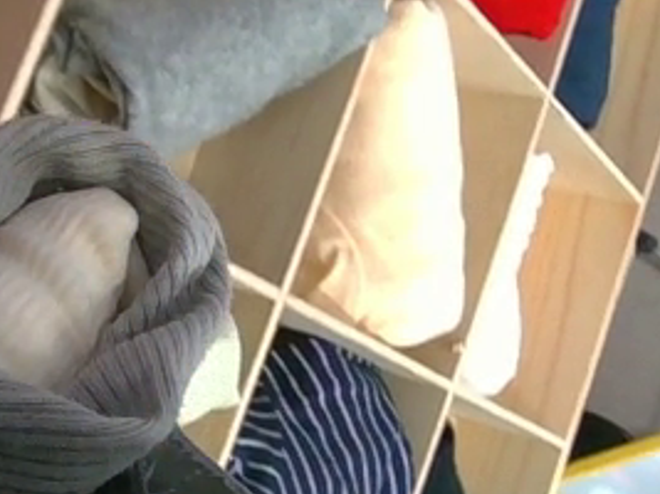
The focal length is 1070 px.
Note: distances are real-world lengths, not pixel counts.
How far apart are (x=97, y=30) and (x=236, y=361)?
0.095m

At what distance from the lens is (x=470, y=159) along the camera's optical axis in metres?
0.393

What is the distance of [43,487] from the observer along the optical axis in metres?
0.093

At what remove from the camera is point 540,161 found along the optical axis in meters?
0.407

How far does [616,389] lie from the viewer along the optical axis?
0.646 m

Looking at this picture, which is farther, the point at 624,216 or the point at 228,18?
the point at 624,216

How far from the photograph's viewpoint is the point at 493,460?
0.476 metres

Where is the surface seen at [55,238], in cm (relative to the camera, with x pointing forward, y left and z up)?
(10.6, 2.8, 0.1)

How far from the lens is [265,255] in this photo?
0.974 feet

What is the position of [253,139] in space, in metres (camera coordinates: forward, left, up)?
(0.306, 0.023, 0.031)

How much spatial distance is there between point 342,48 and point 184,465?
205mm

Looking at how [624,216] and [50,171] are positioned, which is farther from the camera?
[624,216]

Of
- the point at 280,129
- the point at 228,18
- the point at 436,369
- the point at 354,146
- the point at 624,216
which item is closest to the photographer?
the point at 228,18

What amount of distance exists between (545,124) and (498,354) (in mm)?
88

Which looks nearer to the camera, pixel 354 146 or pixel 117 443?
pixel 117 443

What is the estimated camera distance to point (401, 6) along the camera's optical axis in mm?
319

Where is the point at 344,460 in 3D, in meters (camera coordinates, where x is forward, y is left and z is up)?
(0.342, -0.003, -0.066)

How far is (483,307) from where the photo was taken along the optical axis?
39.3 centimetres

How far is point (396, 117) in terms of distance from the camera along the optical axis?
0.326 metres

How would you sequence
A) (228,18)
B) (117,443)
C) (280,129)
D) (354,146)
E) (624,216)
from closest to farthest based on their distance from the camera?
(117,443)
(228,18)
(280,129)
(354,146)
(624,216)

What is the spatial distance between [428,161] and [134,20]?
12.8 centimetres

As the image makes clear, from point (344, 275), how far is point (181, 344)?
9.12 inches

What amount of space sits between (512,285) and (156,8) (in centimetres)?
23.1
